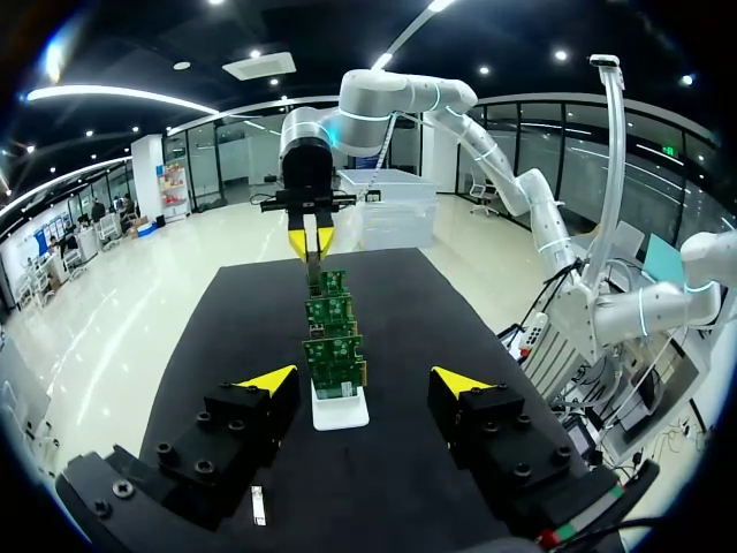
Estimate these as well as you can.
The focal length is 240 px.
Looking at the surface at (228, 127) and the surface at (491, 95), the one further back is the surface at (228, 127).
Along the viewing axis, the surface at (212, 146) lies beyond the surface at (249, 353) by 380.6 centimeters.
In camera coordinates, the surface at (401, 470) has a depth of 23.9 centimeters.
The z-distance from the camera to the surface at (245, 401) is 6.4 centimeters.
distance from the surface at (401, 470) to the surface at (245, 401) is roughly 28.2 centimeters
The distance from the camera to the surface at (532, 354) is 65.7 centimeters.
